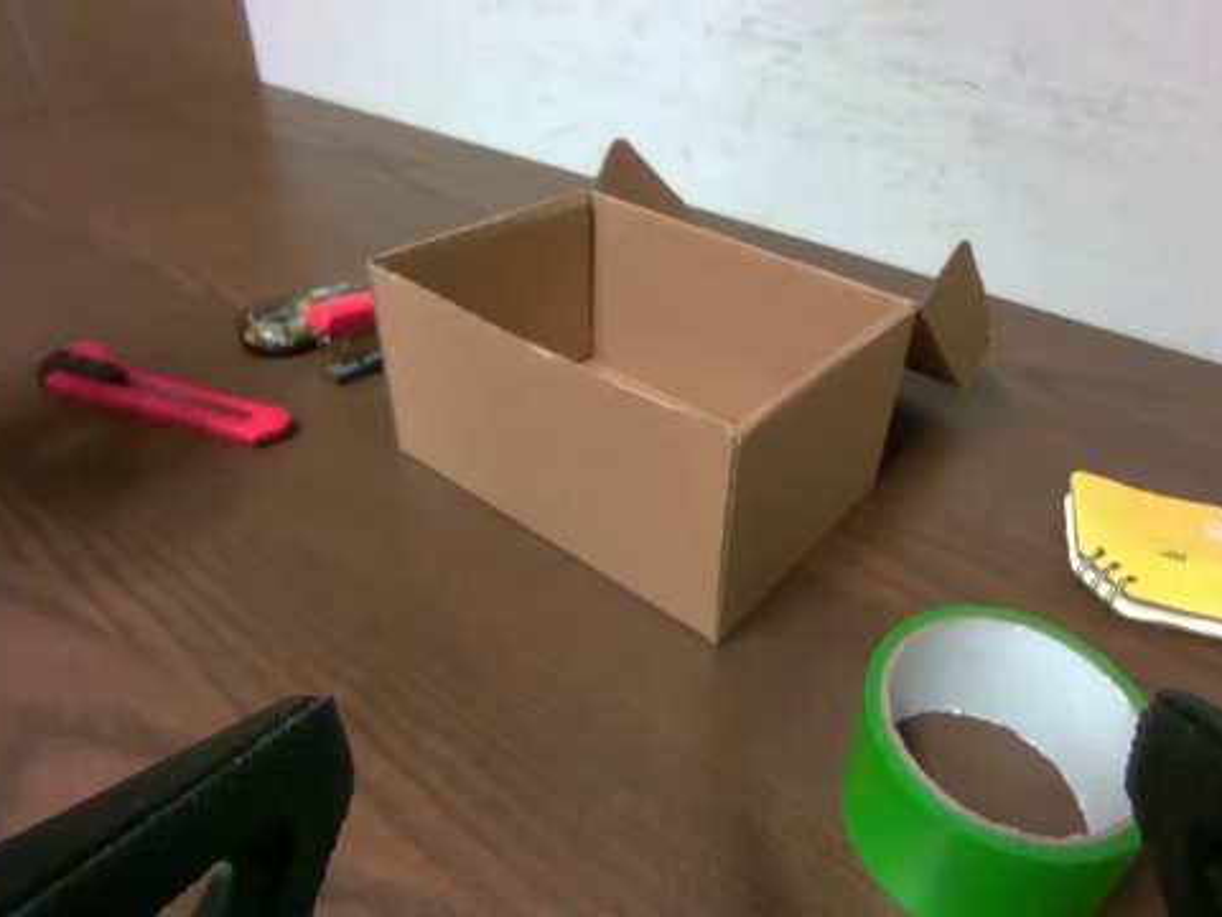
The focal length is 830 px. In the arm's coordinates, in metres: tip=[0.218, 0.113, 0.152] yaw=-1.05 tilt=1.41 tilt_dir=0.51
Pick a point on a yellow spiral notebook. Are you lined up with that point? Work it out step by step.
Yellow spiral notebook: at (1162, 551)
Where the gripper would land if lowered vertically: below the picture
Offset right in the picture ≈ 0.192 m
Offset up in the picture ≈ 0.213 m
Picture right, in the arm's axes = (cos(yaw), sin(yaw)) = (cos(-1.05), sin(-1.05)) = (0.498, -0.867)
Picture up, in the arm's axes = (-sin(yaw), cos(yaw)) = (0.867, 0.498)
Move = offset right * picture right + offset up * picture up = 0.192 * (0.498, -0.867) + 0.213 * (0.867, 0.498) = (0.280, -0.060) m
Target = tip + move = (0.218, 0.113) + (0.280, -0.060) = (0.498, 0.053) m
Distance to move = sqrt(0.280^2 + (-0.060)^2) = 0.286 m
Lined up (within 0.02 m)? 0.286 >= 0.02, so no
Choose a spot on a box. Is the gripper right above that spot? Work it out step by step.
Box: at (551, 314)
Where the gripper would land if lowered vertically: below the picture
Offset right in the picture ≈ -0.092 m
Offset up in the picture ≈ 0.343 m
Picture right, in the arm's axes = (cos(yaw), sin(yaw)) = (cos(-1.05), sin(-1.05)) = (0.498, -0.867)
Picture up, in the arm's axes = (-sin(yaw), cos(yaw)) = (0.867, 0.498)
Move = offset right * picture right + offset up * picture up = -0.092 * (0.498, -0.867) + 0.343 * (0.867, 0.498) = (0.252, 0.251) m
Target = tip + move = (0.218, 0.113) + (0.252, 0.251) = (0.470, 0.364) m
Distance to move = sqrt(0.252^2 + 0.251^2) = 0.356 m
Lined up (within 0.02 m)? 0.356 >= 0.02, so no
